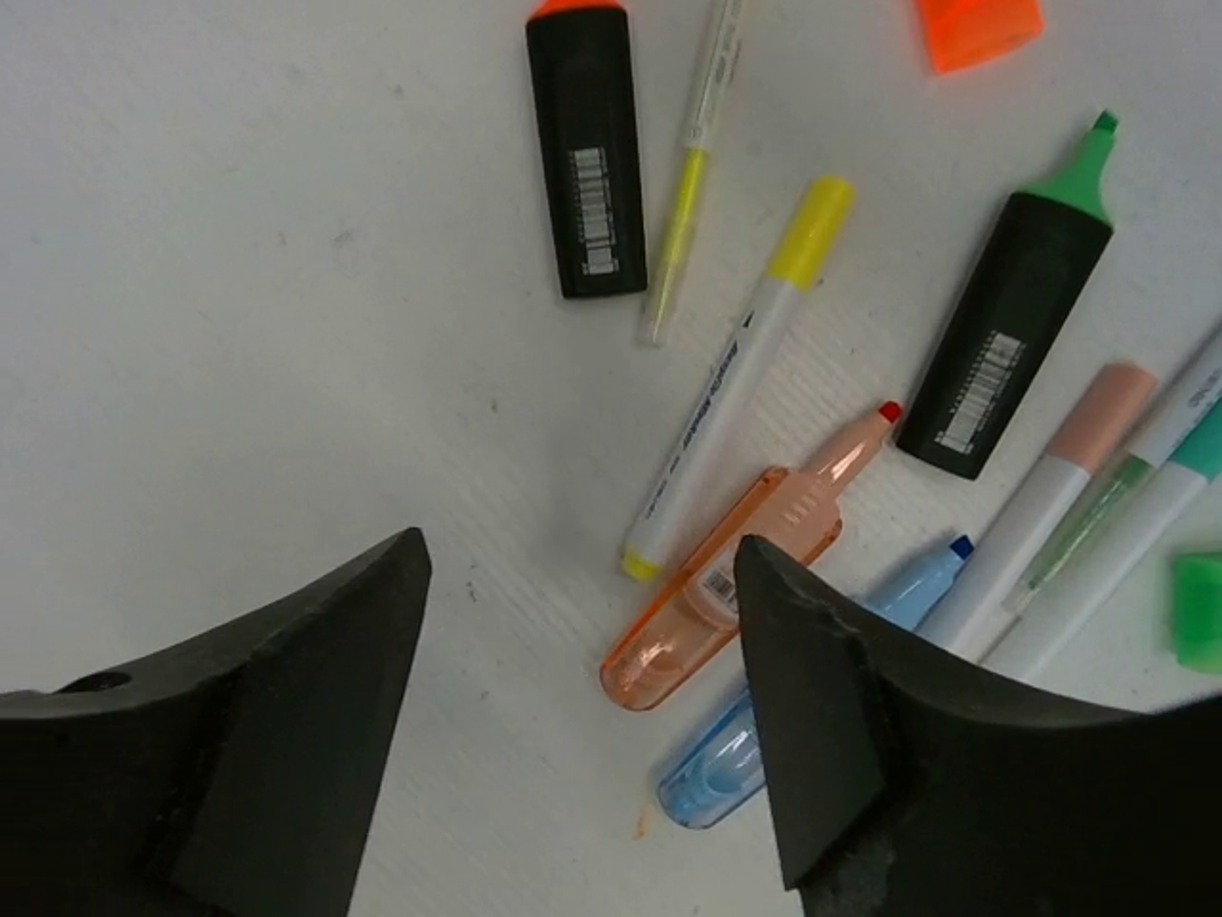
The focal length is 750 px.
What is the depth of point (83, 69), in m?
0.222
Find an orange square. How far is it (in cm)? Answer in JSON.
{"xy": [978, 27], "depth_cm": 18.8}
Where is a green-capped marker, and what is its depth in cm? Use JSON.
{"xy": [1011, 341], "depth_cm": 19.4}
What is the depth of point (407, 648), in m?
0.139
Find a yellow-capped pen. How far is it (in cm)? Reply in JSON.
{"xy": [741, 379], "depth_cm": 20.8}
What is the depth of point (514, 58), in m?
0.210
